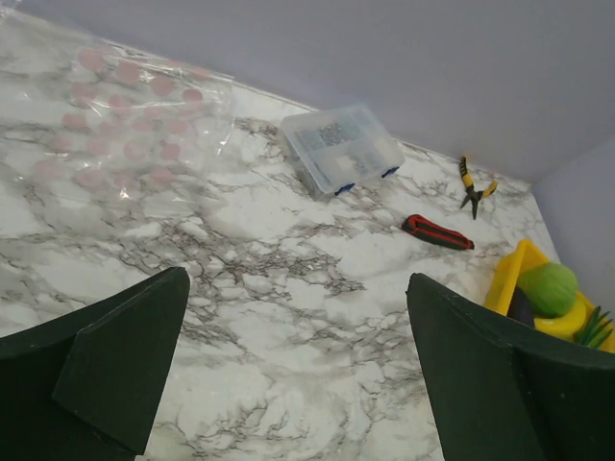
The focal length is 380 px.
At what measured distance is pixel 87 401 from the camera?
0.084 meters

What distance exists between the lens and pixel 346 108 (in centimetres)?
65.9

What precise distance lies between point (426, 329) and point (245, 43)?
1.833ft

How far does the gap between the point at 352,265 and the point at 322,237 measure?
0.197 feet

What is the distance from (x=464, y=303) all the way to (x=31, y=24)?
63.2 cm

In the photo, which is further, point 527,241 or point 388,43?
point 527,241

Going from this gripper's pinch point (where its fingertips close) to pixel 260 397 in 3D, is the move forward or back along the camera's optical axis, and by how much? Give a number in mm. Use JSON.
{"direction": "forward", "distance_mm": 262}

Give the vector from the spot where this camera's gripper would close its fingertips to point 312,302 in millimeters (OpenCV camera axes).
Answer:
(10, 69, 348)

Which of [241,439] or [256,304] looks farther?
[256,304]

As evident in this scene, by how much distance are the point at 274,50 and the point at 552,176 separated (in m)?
0.751

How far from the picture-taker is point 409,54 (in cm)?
59.6

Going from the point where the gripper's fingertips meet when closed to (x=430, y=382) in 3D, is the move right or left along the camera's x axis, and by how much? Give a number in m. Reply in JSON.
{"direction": "right", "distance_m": 0.045}

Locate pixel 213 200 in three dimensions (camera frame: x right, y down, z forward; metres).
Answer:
(-0.127, -0.046, 0.496)

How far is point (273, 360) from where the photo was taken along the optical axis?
1.433ft

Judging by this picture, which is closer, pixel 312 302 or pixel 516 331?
pixel 516 331

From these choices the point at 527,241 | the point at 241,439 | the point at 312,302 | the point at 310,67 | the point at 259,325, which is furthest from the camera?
the point at 527,241

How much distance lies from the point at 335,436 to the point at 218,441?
136 millimetres

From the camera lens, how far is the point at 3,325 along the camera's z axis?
33.6 cm

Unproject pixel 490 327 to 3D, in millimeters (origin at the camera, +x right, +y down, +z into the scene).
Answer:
(44, 22, 90)

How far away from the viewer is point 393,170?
64.7 cm

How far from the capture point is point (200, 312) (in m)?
0.423

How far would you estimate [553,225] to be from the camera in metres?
0.898

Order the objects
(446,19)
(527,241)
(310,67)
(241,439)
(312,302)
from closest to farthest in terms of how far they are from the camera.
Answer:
(241,439) → (312,302) → (446,19) → (310,67) → (527,241)

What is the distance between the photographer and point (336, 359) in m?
0.475

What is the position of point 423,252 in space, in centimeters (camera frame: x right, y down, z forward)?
(19.3, 2.9, 64.2)

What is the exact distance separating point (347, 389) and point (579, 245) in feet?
2.287

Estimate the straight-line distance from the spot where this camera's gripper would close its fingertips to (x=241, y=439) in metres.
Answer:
0.310
